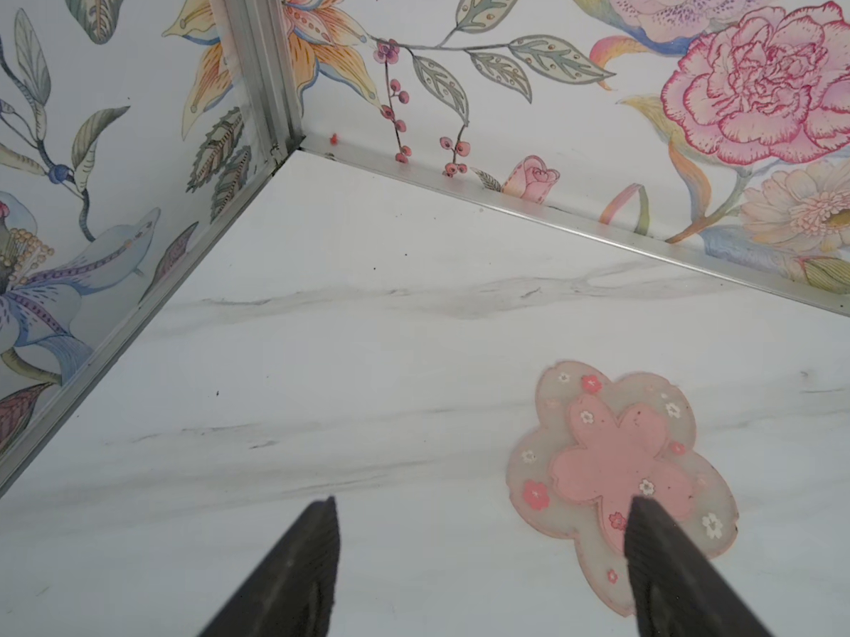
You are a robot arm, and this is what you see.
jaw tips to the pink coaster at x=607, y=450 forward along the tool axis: 18.0 centimeters
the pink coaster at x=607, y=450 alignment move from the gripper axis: right: 8.6 centimeters; down: 17.7 centimeters
